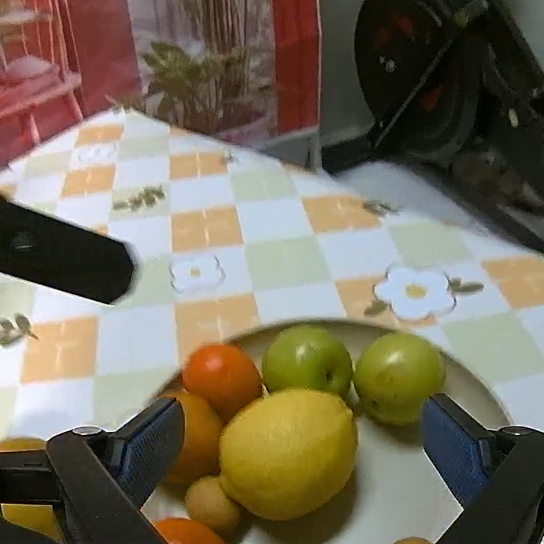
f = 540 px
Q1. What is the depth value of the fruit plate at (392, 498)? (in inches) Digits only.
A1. 9.6

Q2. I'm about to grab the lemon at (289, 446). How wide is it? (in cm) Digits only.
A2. 5.8

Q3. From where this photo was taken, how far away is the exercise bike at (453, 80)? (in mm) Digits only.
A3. 1090

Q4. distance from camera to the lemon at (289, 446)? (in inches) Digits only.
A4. 8.3

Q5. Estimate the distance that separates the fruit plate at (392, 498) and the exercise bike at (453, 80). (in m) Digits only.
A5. 1.044

